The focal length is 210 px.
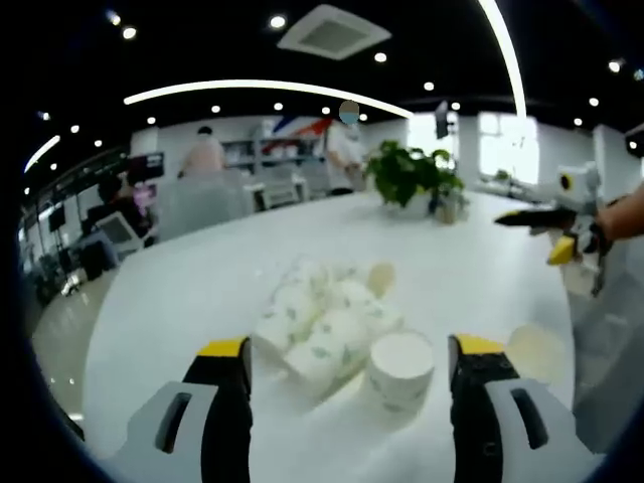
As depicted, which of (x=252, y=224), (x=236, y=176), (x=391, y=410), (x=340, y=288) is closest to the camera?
(x=391, y=410)

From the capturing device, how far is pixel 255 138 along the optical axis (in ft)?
14.54

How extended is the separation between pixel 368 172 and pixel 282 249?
47.8cm

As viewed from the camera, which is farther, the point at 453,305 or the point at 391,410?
the point at 453,305

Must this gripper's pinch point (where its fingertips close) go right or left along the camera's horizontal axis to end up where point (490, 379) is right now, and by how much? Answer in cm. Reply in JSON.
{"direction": "right", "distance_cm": 6.5}

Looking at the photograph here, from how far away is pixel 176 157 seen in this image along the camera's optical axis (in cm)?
328.4

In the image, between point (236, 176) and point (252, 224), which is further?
point (236, 176)

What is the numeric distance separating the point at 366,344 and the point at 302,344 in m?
0.07

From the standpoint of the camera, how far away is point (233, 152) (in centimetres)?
420.0

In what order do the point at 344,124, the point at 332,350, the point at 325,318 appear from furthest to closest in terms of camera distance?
1. the point at 344,124
2. the point at 325,318
3. the point at 332,350

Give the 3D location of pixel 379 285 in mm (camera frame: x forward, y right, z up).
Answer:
(324, 55, -57)

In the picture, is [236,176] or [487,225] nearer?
[487,225]

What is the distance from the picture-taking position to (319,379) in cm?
16.8

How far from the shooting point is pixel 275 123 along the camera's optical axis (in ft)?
15.50

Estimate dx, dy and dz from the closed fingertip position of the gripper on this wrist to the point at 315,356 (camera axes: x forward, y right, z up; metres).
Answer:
(0.053, -0.024, -0.049)

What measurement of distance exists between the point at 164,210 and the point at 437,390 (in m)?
1.12

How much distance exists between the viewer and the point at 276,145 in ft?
15.95

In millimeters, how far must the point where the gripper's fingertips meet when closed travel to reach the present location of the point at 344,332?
82

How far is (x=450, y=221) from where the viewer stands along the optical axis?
73.1cm

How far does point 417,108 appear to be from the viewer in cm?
484.1

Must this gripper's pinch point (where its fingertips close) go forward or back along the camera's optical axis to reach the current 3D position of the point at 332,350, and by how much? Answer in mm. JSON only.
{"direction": "forward", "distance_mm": 60}

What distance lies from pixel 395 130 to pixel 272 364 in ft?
21.86

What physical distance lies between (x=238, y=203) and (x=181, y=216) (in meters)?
0.30

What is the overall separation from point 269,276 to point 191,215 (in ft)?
2.34

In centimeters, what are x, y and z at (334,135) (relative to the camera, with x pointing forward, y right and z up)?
(155.4, -7.6, 90.3)

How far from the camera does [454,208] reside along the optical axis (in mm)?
715

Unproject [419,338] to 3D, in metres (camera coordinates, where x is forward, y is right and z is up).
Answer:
(0.160, 0.062, -0.075)
